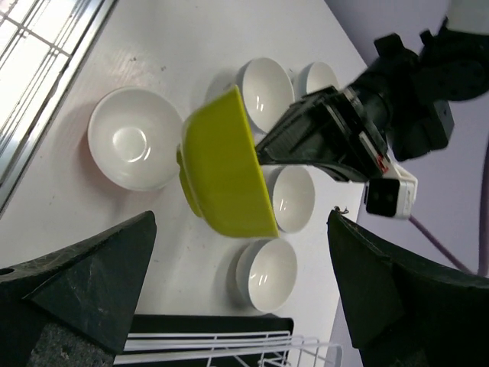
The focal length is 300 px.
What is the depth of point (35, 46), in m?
0.31
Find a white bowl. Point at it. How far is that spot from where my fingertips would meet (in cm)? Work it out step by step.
Where the fingertips would meet: at (239, 219), depth ≈ 14.9 cm
White bowl: at (134, 126), depth ≈ 38.2 cm
Forward = object depth − fingertip depth = 38.2 − 14.9 = 23.3 cm
Right of the fingertips ≈ -14.2 cm
Down from the fingertips ≈ -8.9 cm
Total distance = √(forward² + right² + down²) = √(23.3² + (-14.2)² + (-8.9)²) = 28.7 cm
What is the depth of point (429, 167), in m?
0.72
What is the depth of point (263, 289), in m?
0.50
